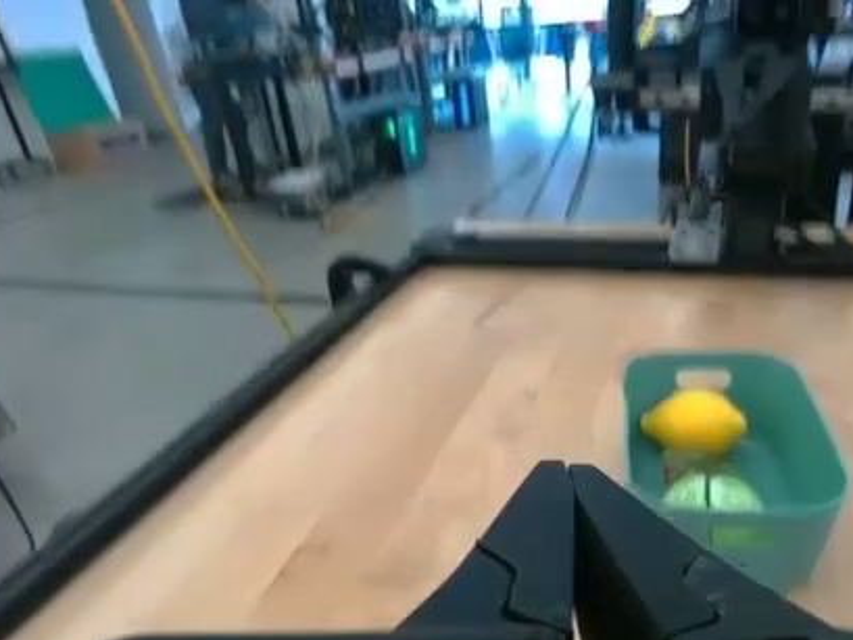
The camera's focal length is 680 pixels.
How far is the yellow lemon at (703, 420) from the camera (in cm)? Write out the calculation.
True size: about 5.9 cm
Edges: (645, 414), (745, 425)
Size in pixels = sqrt((745 - 645)^2 + (425 - 414)^2) = 101 px
Depth = focal length * true size / size in pixels = 680 * 5.9 / 101 = 39.7 cm
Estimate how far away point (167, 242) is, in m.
3.695
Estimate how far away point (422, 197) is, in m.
3.936
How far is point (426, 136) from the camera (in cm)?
451.2
